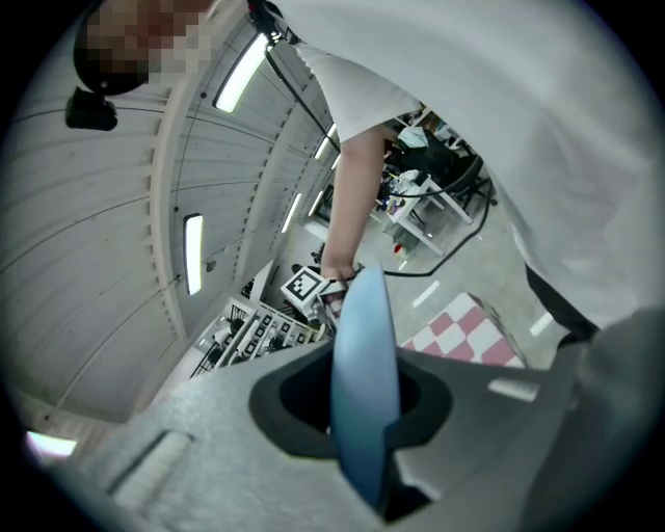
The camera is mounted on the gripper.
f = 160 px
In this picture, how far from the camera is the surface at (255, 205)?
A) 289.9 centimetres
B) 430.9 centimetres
A
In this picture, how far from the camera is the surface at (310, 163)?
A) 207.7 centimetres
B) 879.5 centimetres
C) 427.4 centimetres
C
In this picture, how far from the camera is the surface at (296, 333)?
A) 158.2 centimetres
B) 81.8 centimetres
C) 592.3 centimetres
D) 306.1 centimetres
D
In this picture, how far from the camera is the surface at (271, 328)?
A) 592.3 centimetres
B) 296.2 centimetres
B
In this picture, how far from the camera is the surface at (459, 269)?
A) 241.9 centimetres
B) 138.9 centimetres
B
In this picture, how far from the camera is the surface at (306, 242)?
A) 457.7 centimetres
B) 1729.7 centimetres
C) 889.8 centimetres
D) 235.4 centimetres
A
